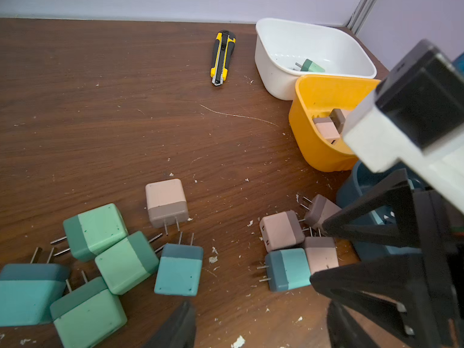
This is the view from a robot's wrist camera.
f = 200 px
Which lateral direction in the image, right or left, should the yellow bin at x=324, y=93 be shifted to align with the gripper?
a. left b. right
a
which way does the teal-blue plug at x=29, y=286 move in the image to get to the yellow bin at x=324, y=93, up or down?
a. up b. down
a
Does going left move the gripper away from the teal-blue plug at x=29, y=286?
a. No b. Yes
a
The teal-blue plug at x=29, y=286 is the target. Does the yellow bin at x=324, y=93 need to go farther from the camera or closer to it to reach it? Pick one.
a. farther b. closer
b
